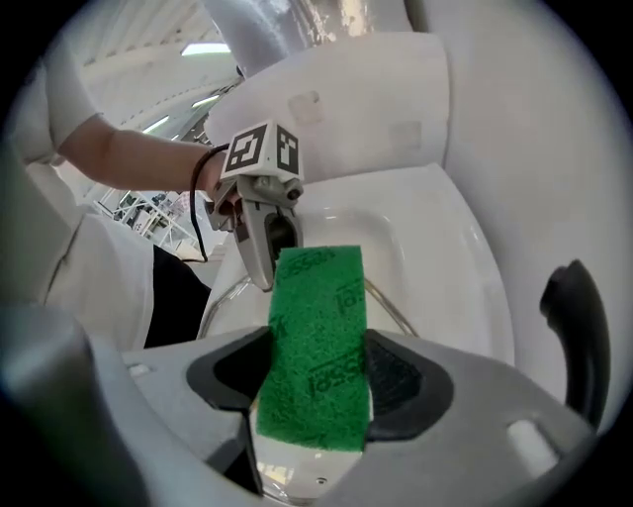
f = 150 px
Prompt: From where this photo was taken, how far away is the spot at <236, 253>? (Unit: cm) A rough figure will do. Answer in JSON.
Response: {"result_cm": 26}

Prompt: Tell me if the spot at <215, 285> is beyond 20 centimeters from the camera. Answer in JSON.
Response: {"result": true}

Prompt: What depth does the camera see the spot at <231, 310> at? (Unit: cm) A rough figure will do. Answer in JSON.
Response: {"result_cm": 21}

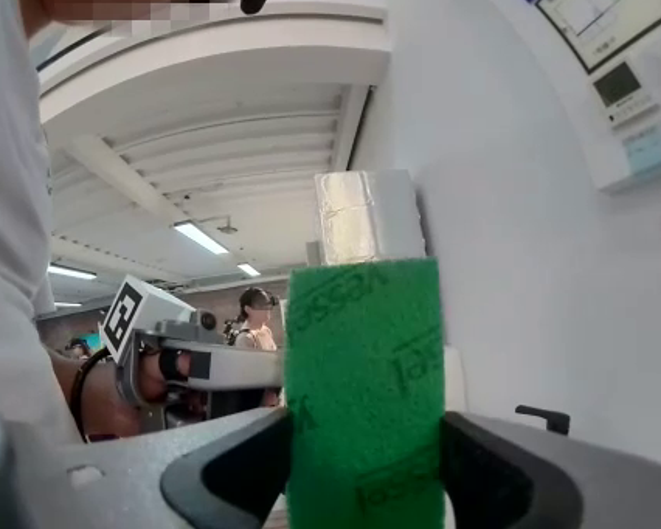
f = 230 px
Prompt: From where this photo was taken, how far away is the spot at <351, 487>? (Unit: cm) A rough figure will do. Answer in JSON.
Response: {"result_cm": 8}

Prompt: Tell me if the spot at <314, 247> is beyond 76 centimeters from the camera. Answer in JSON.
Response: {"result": true}

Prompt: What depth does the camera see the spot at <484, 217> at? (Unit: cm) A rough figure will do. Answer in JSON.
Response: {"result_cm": 55}

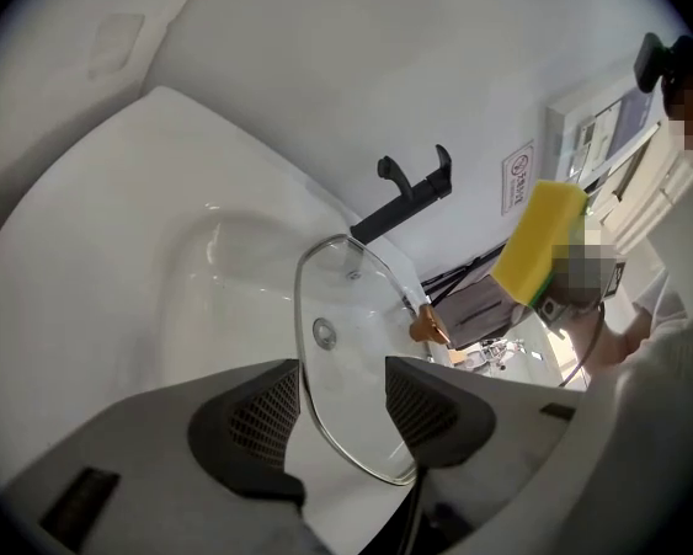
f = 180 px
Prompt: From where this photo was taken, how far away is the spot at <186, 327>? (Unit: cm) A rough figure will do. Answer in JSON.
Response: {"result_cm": 15}

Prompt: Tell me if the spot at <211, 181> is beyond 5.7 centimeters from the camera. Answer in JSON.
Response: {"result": true}

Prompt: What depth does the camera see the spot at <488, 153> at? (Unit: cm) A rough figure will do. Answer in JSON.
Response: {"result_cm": 31}

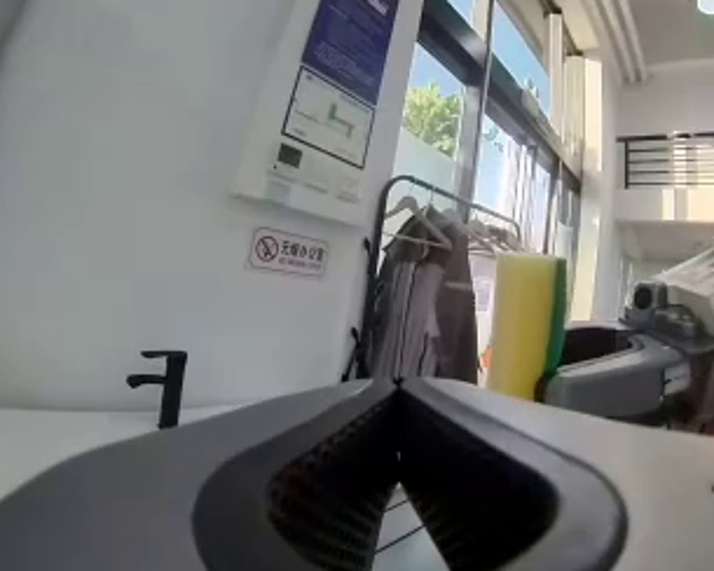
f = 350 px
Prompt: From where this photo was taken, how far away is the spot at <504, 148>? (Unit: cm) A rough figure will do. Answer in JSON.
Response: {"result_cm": 247}

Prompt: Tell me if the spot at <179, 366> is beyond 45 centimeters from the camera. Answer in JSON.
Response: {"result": true}

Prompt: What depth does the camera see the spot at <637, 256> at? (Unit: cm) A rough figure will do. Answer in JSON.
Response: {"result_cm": 457}

